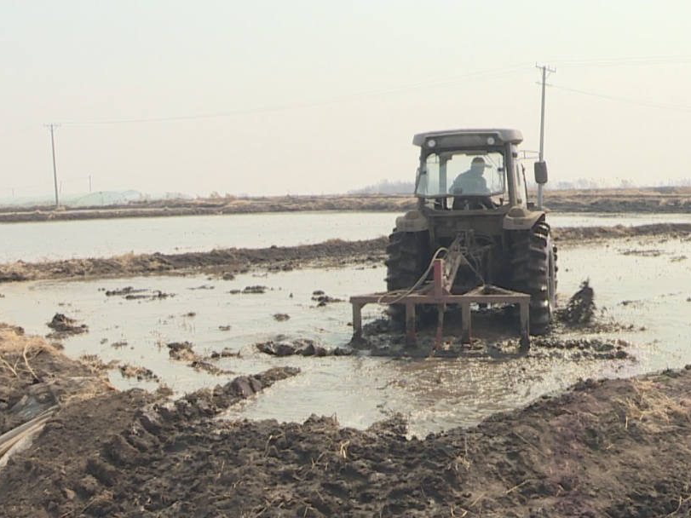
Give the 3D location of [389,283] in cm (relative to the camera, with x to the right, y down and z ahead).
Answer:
(60, 33, 1163)

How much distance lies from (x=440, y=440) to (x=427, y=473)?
0.62m

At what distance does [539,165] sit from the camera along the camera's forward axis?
467 inches

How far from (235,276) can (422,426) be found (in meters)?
13.4

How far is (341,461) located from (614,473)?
174 cm

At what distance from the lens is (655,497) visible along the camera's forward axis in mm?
5034

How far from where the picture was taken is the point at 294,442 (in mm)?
5986

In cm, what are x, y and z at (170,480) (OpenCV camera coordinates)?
(-114, 145, 565)

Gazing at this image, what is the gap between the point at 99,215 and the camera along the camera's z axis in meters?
53.6

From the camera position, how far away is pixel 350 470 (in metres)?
5.51

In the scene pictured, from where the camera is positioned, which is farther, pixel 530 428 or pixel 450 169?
pixel 450 169

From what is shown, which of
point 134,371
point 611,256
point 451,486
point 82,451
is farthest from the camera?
point 611,256

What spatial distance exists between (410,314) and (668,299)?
5923mm

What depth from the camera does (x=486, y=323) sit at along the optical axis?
11.7m

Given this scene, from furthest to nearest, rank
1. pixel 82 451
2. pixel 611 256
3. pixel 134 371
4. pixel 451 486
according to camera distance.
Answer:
pixel 611 256
pixel 134 371
pixel 82 451
pixel 451 486

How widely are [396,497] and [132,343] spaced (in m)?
7.25

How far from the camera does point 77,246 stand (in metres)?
29.7

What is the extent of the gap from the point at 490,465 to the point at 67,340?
8.23 meters

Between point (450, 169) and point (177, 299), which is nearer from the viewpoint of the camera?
point (450, 169)

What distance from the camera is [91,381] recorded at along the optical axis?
7925 mm

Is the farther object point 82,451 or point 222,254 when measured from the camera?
point 222,254

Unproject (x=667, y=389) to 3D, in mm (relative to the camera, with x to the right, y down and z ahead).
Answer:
(2617, 1063, 6890)

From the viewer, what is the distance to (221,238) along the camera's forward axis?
3228 centimetres
